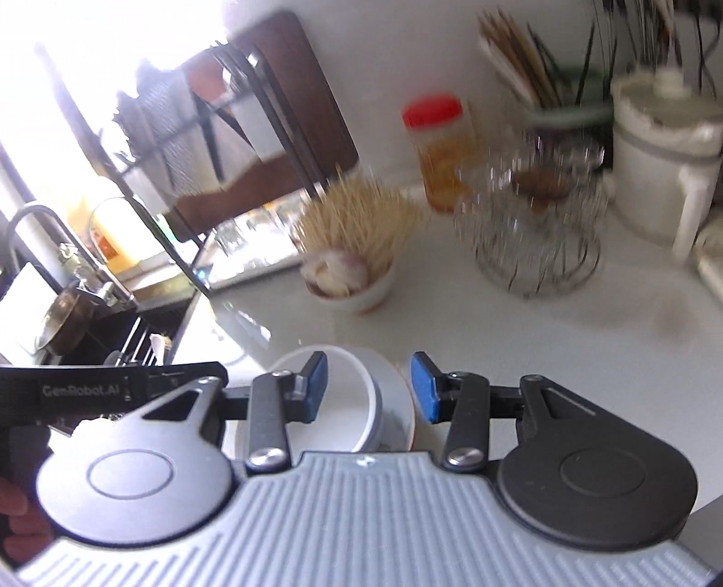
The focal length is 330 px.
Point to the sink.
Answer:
(166, 319)

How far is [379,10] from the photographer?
37.0cm

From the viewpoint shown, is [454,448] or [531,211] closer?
[454,448]

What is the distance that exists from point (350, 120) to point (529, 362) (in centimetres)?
45.8

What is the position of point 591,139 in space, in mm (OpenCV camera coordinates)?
(347, -228, 379)

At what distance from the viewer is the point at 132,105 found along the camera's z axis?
0.336 metres

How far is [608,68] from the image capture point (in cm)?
33.7

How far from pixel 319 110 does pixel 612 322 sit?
1.592 ft

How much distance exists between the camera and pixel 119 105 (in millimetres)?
332

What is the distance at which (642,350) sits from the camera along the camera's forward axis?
255 millimetres

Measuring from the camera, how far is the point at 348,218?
0.404 metres

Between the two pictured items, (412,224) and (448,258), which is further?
(448,258)

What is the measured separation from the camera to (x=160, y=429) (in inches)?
2.31

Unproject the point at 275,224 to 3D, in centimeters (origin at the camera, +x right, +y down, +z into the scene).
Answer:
(-15.1, -12.0, 56.8)

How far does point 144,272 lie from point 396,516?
102.7 cm

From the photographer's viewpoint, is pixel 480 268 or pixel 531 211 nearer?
pixel 531 211

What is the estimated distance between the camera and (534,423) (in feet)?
0.213

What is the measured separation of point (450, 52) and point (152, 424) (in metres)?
0.563
